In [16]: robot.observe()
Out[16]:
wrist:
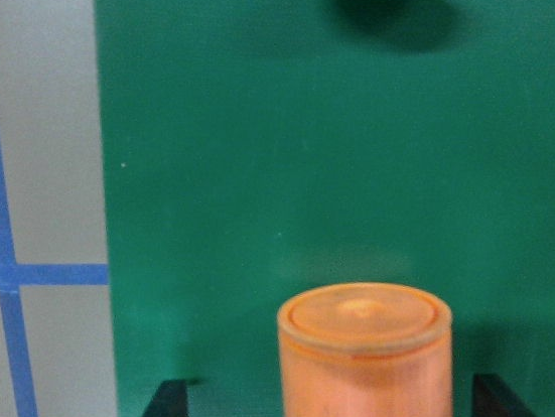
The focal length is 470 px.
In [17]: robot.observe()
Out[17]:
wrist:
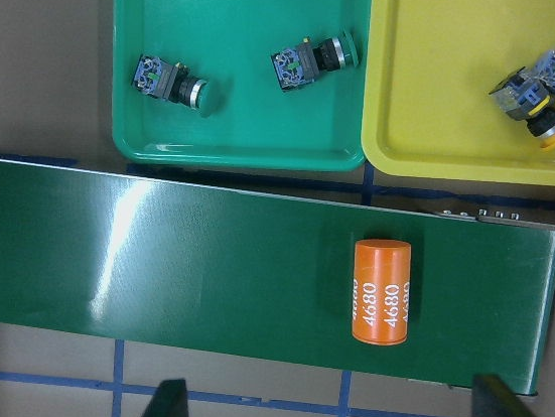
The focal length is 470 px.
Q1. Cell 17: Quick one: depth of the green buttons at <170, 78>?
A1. about 44.8 centimeters

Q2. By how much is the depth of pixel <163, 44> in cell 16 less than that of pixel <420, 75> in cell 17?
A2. 33.0 centimeters

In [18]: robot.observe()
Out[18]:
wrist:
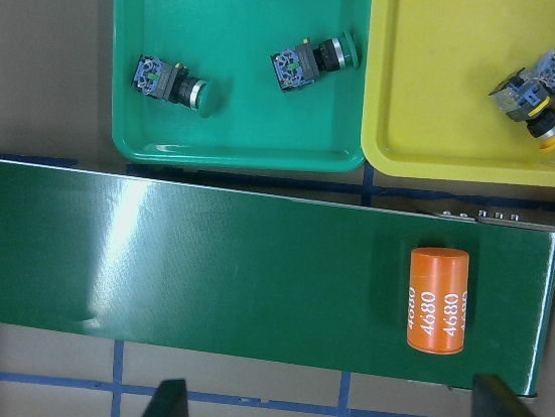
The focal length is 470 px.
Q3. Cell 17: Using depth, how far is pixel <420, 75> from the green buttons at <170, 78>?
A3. about 24.2 centimeters

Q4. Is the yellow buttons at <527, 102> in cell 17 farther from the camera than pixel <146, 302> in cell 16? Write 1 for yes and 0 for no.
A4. 1

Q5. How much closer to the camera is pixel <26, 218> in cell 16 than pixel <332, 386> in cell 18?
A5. 27.9 centimeters

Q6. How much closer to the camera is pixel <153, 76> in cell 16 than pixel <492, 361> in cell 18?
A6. 27.8 centimeters

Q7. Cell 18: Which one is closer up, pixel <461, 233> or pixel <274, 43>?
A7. pixel <461, 233>

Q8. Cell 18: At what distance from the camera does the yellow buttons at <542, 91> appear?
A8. about 42.2 centimeters

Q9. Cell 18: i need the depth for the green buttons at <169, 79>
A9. about 44.8 centimeters

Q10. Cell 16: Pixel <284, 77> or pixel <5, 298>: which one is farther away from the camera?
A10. pixel <5, 298>

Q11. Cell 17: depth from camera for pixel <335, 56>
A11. about 43.7 centimeters

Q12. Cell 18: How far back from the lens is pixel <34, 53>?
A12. about 48.7 centimeters

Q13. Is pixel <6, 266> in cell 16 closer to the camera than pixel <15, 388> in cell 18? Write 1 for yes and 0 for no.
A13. 1

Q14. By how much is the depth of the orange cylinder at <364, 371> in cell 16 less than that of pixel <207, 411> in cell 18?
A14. 38.7 centimeters

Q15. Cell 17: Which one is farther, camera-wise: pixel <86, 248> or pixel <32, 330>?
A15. pixel <32, 330>

